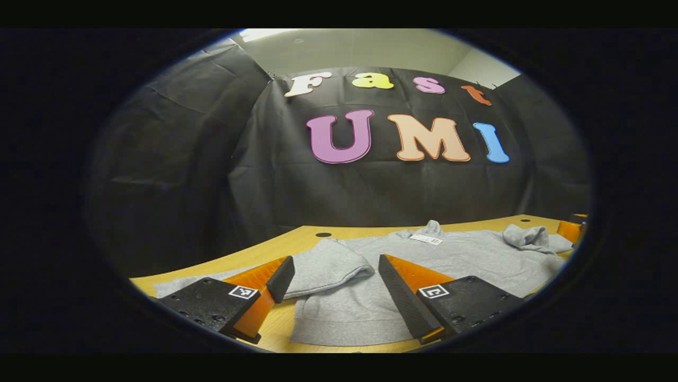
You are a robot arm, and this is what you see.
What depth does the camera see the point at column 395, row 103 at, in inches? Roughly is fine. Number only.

26

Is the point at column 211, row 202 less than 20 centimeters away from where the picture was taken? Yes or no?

no

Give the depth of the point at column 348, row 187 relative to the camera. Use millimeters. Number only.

694

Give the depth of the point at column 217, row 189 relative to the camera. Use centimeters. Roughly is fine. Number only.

63

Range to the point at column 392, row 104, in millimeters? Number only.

665

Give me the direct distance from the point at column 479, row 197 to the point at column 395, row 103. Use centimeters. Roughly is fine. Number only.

62

